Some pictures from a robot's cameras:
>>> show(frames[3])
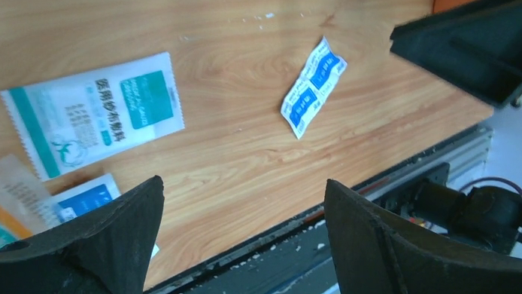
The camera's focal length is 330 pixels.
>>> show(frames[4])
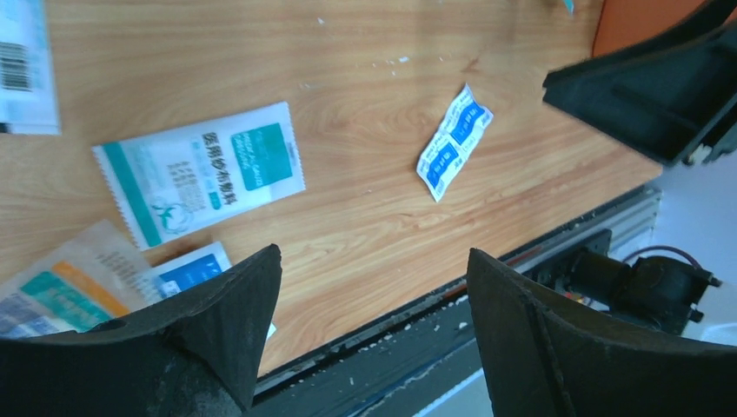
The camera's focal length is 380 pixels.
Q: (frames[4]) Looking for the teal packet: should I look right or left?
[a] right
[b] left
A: b
